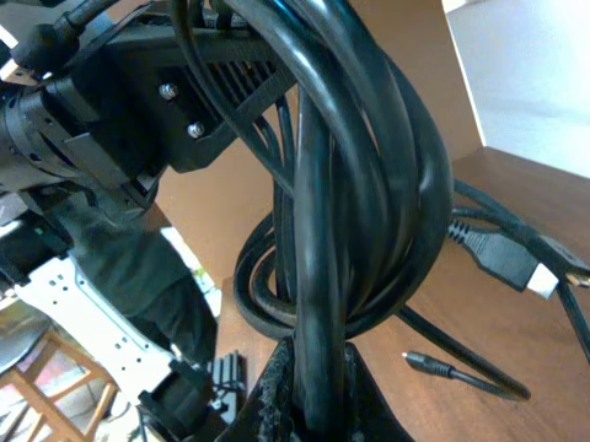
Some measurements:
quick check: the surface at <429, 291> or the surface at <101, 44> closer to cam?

The surface at <101, 44>

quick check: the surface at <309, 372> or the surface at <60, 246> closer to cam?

The surface at <309, 372>

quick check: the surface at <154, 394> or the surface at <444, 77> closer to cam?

The surface at <154, 394>

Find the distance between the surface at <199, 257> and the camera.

106.9 cm

